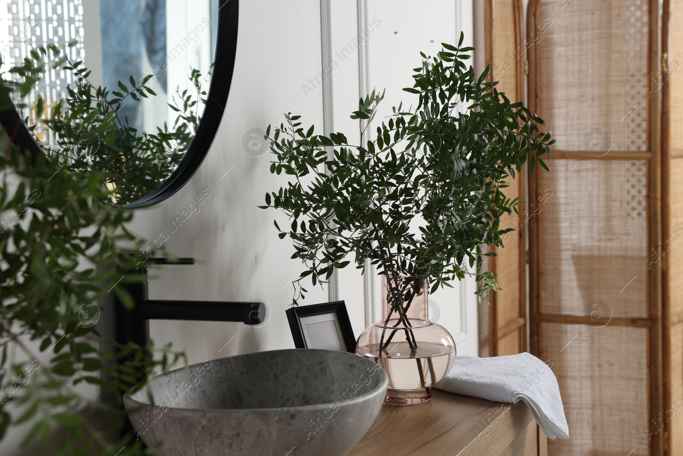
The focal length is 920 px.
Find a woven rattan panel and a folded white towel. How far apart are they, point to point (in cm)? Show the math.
Woven rattan panel: at (593, 238), depth ≈ 249.7 cm
Folded white towel: at (512, 386), depth ≈ 149.4 cm
Offset across the image ≈ 46.8 cm
Depth offset = 249.7 − 149.4 = 100.3 cm
Total distance = √(offset across the image² + depth offset²) = √(46.8² + 100.3²) = 110.7 cm
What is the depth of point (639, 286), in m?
2.470
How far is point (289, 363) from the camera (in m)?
1.328
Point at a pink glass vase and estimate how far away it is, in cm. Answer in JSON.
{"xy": [408, 342], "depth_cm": 149.1}
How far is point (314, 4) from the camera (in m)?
1.669
